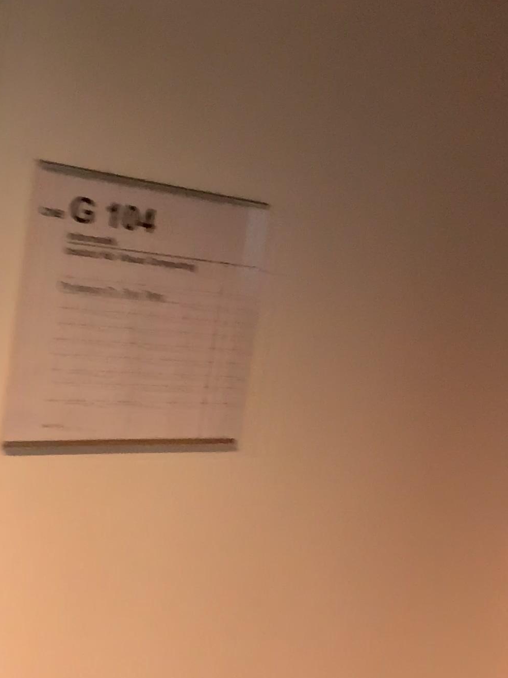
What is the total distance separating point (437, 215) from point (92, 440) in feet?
1.38

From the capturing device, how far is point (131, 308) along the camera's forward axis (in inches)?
26.0

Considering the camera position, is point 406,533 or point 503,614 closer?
point 406,533

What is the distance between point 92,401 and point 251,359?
0.51 feet

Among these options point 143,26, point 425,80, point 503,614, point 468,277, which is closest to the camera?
point 143,26

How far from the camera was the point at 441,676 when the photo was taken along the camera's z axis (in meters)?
0.98

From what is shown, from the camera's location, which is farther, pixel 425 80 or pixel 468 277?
pixel 468 277

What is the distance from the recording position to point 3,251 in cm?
59

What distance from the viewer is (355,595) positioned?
34.3 inches

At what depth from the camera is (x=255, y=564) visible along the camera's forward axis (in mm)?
785

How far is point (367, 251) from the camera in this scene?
0.80m

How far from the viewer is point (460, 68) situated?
83 cm

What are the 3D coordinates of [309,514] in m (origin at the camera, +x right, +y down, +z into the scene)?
(0.05, 0.17, 0.81)

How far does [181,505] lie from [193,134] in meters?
0.32

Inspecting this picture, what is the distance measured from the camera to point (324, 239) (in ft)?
2.50

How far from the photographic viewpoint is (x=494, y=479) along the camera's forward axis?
0.97 m

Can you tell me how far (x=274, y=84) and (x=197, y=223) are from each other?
14 cm

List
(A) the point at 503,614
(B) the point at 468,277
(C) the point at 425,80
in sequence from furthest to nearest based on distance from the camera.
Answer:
(A) the point at 503,614 > (B) the point at 468,277 > (C) the point at 425,80

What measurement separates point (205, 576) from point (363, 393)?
232 millimetres

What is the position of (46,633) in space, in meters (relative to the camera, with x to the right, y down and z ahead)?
(-0.17, 0.24, 0.67)

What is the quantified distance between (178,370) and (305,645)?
0.33m

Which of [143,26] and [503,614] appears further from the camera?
[503,614]

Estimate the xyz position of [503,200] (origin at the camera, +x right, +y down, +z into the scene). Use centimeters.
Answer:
(27, -15, 90)
